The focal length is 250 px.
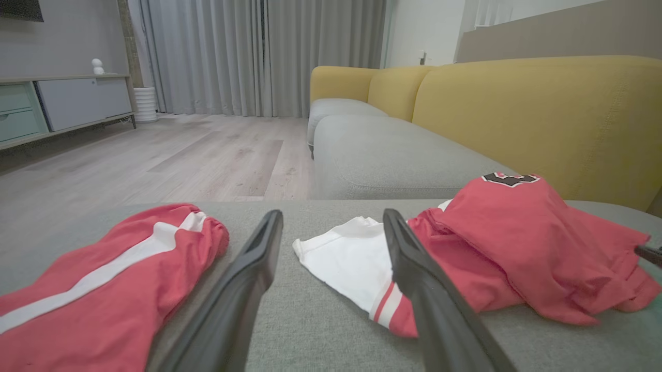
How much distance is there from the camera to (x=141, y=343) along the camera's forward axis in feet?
0.52

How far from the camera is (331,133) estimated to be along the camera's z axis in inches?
42.06

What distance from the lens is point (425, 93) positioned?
1425 mm

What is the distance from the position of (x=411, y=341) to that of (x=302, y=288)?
99mm

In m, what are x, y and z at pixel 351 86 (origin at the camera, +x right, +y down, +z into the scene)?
(0.214, -1.150, 2.607)

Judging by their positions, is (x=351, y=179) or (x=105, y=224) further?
(x=351, y=179)

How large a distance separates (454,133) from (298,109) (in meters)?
2.75

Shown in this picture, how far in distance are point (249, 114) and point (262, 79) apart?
1.661ft

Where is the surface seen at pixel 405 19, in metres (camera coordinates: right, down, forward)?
(0.747, -1.779, 2.468)

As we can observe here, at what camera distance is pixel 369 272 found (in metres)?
0.23

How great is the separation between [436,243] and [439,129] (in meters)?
1.18

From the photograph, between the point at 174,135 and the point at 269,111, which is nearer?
the point at 174,135

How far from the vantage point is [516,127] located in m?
0.79

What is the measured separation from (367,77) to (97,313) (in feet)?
9.12

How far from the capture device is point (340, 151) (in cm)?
81.0

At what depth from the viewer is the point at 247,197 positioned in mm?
1227

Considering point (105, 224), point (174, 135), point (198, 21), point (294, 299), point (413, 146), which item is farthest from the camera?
point (198, 21)

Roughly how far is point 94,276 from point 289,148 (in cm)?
191.6

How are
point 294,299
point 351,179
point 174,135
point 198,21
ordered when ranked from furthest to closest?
point 198,21
point 174,135
point 351,179
point 294,299

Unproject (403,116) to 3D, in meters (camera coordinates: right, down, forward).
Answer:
(0.487, -0.542, 1.685)

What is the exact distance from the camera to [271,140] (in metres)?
2.24

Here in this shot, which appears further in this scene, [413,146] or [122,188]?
[122,188]

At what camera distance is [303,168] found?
1.65m
